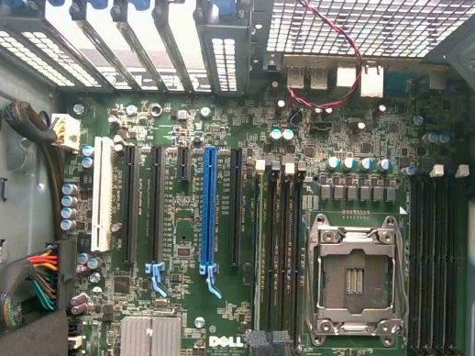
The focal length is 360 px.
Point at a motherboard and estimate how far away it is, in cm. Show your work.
Pixel: (229, 219)
Edges: (74, 238), (465, 240)
Apparent size = sqrt((465 - 74)**2 + (240 - 238)**2) = 391 px
True size ~ 31.0 cm
Distance from the camera = focal length * true size / apparent size = 360 * 31.0 / 391 = 28.5 cm
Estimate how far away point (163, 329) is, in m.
0.277
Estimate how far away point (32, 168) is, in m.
0.253
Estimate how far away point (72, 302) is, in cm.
26.9
